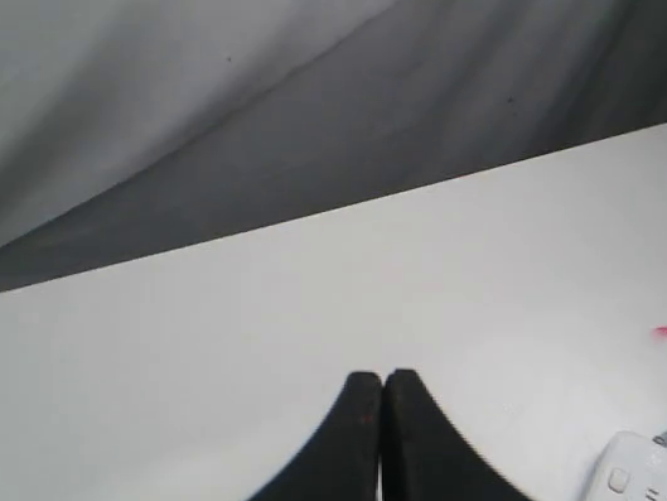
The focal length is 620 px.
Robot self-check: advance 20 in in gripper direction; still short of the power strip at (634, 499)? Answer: No.
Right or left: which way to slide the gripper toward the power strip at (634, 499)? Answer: From what I can see, right.
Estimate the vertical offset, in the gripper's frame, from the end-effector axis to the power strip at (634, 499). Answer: Move the gripper 10.3 in down.
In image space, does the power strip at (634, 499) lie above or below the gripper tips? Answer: In the photo, the power strip at (634, 499) is below the gripper tips.
